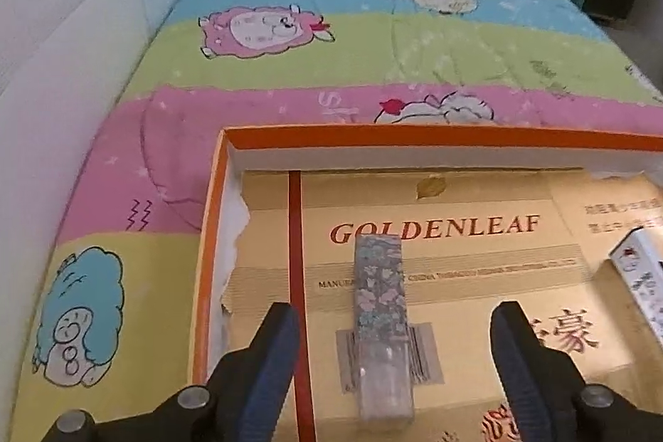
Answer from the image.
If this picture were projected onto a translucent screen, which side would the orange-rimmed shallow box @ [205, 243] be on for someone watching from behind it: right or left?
Right

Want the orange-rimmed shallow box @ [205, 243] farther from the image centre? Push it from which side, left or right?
Right

